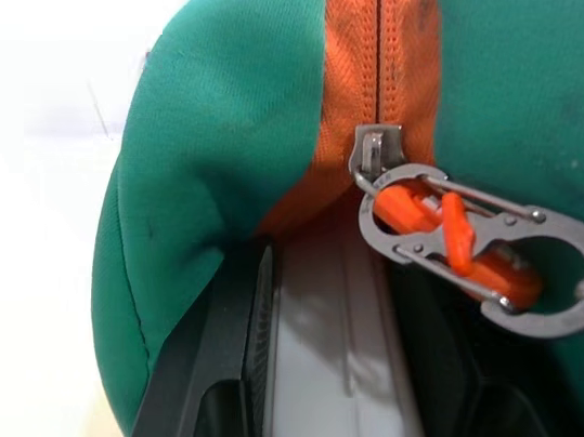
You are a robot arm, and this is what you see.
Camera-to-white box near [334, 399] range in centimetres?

~6.6 cm

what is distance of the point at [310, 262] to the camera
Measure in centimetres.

~8.7 cm

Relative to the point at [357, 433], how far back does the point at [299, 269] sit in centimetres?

~2.5 cm

